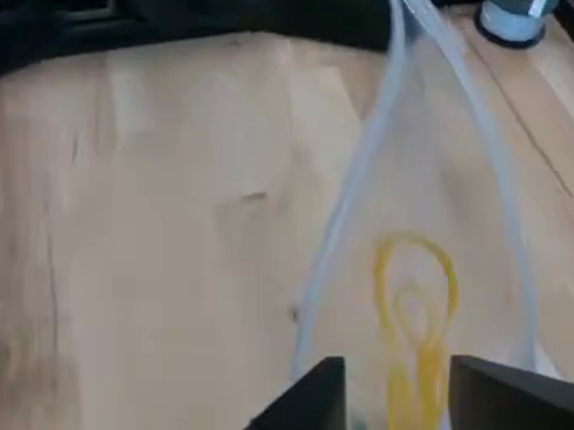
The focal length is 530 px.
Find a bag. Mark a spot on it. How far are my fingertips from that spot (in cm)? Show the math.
Where the fingertips would meet: pixel (396, 375), depth ≈ 10.9 cm
Bag: pixel (417, 292), depth ≈ 34.3 cm
Ahead = object depth - fingertip depth = 34.3 - 10.9 = 23.4 cm
Right of the fingertips ≈ 3.6 cm
Down from the fingertips ≈ -1.3 cm
Distance = √(ahead² + right² + down²) = √(23.4² + 3.6² + (-1.3)²) = 23.7 cm
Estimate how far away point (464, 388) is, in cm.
9.7
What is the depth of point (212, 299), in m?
0.328
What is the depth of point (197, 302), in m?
0.326
